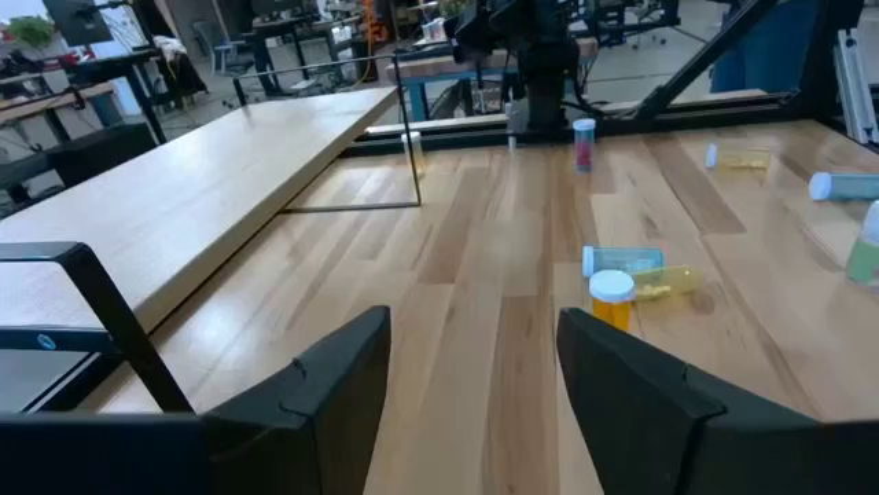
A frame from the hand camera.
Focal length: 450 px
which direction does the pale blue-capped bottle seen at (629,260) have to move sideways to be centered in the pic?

left

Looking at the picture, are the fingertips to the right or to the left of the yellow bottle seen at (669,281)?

left

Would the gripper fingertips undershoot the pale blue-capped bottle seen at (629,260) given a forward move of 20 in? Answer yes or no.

no

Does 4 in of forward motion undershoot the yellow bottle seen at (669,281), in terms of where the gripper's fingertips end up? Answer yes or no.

yes

